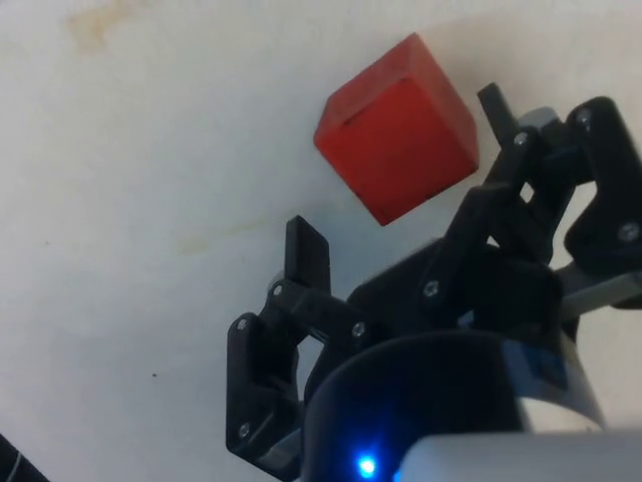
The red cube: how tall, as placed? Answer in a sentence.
I'd say 5.0 centimeters.

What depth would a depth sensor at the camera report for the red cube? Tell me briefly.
23.6 centimeters, roughly.

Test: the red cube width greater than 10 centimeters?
no

